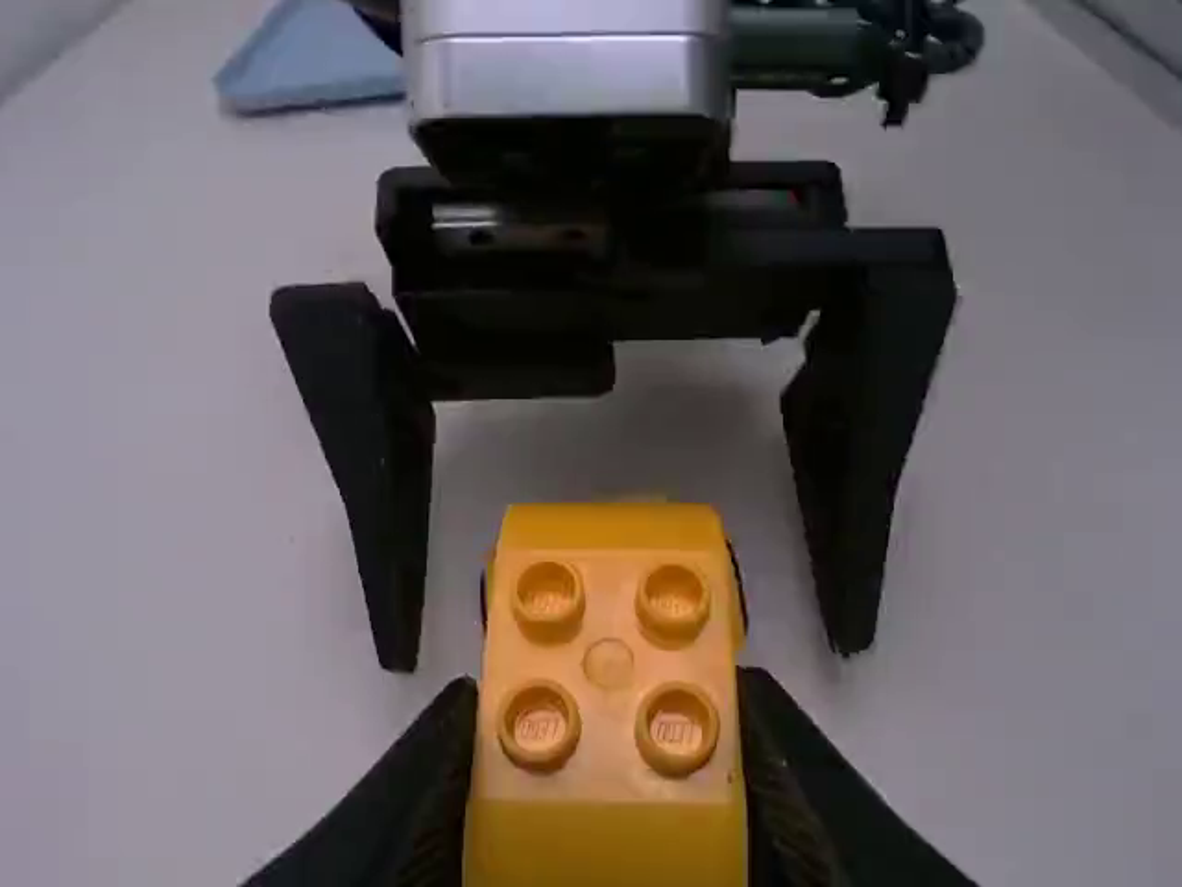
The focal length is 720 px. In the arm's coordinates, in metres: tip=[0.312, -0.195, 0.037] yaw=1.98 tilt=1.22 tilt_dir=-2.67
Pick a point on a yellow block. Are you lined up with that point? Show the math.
Yellow block: at (610, 765)
Where the gripper would land if it went straight down: (610, 712)
Gap right in the image ≈ 0.001 m
Gap up in the image ≈ -0.010 m
Image right, in the arm's axes = (cos(yaw), sin(yaw)) = (cos(1.98), sin(1.98)) = (-0.398, 0.917)
Image up, in the arm's axes = (-sin(yaw), cos(yaw)) = (-0.917, -0.398)
Move = gap right × image right + gap up × image up = 0.001 × (-0.398, 0.917) + (-0.010) × (-0.917, -0.398) = (0.009, 0.005) m
New position = tip + move = (0.312, -0.195) + (0.009, 0.005) = (0.321, -0.190) m
Distance to move = √(0.009² + 0.005²) = 0.010 m
Lined up (within 0.02 m)? 0.010 < 0.02, so yes
